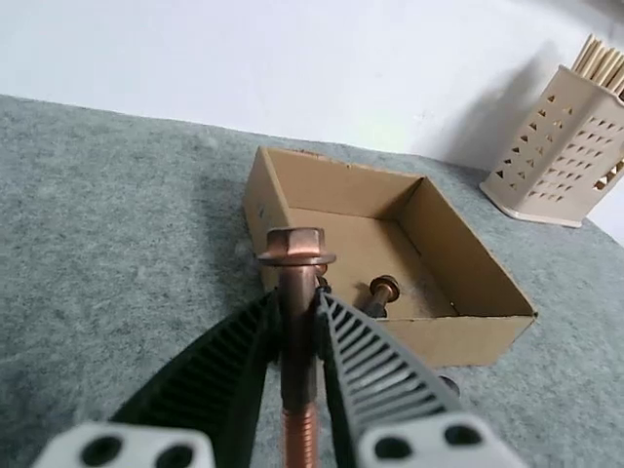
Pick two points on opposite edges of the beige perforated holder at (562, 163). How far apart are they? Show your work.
True size ≈ 15.4 cm
Opposite edges: (525, 219), (610, 92)
Apparent size = sqrt((610 - 525)^2 + (219 - 92)^2) = 153 px
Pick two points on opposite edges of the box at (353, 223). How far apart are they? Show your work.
True size ≈ 20.7 cm
Opposite edges: (256, 160), (522, 332)
Apparent size = sqrt((522 - 256)^2 + (332 - 160)^2) = 317 px
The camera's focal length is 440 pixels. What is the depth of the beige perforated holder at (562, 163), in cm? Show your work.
Depth = focal length * true size / apparent size = 440 * 15.4 / 153 = 44.3 cm
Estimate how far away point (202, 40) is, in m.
0.372
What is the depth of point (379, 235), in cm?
37.7
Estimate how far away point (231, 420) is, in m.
0.082
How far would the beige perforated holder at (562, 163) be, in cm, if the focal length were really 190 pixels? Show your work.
Depth = focal length * true size / apparent size = 190 * 15.4 / 153 = 19.1 cm
